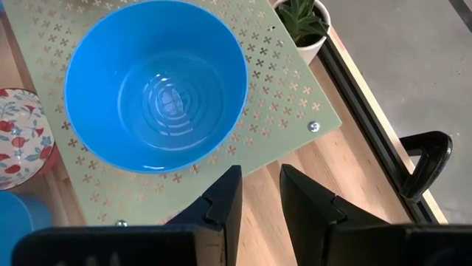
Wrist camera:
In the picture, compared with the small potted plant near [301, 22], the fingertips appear lower.
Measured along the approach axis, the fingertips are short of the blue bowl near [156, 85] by 4.1 inches.
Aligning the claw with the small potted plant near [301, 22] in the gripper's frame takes 2.3 inches to the right and 3.1 inches up.
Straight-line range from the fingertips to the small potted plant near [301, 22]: 9.1 inches.
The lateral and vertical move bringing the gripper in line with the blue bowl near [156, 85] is 3.2 inches to the left and 0.9 inches up.
